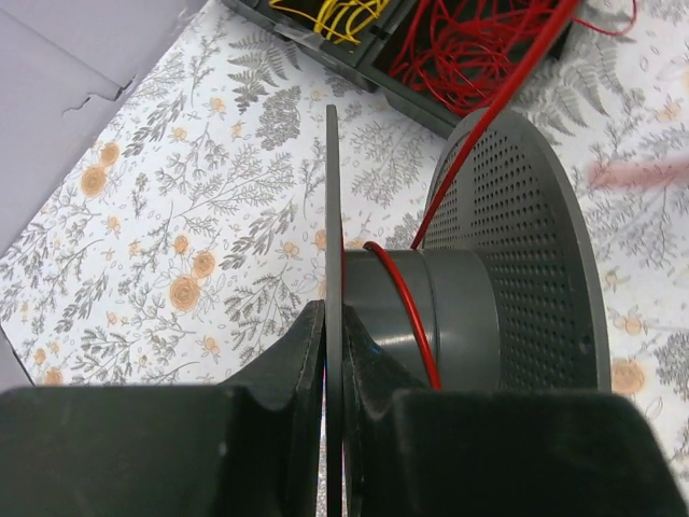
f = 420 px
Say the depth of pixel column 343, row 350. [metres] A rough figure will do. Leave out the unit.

0.10

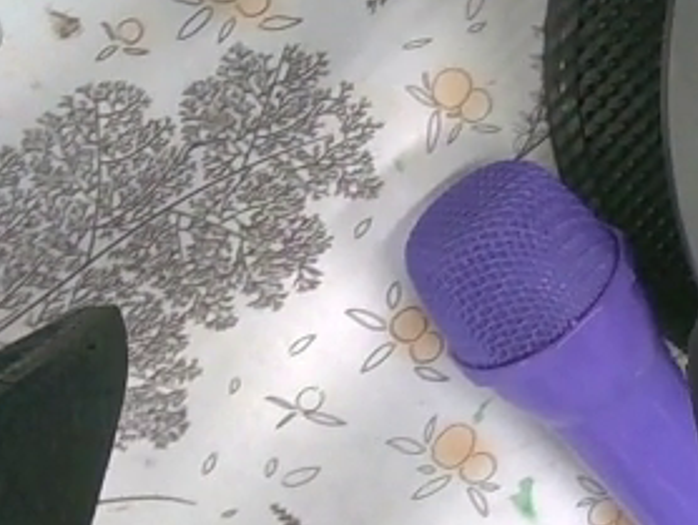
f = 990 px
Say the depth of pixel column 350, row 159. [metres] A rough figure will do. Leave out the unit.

0.24

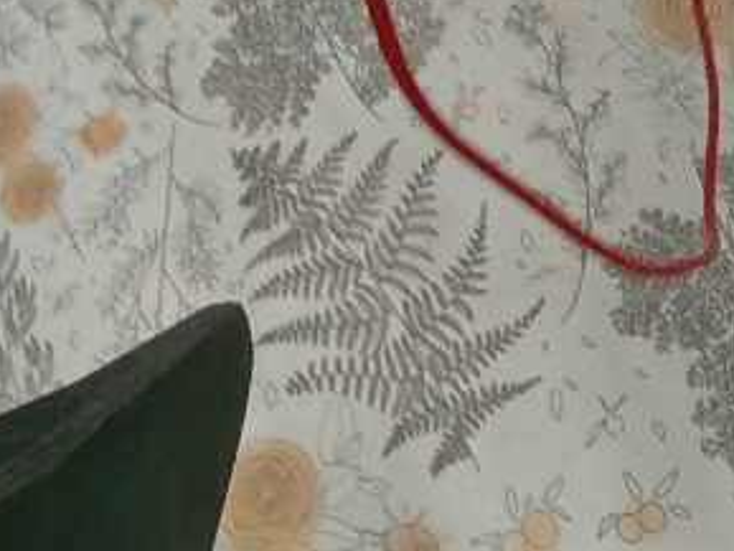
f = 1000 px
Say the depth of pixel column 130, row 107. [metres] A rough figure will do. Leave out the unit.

0.44

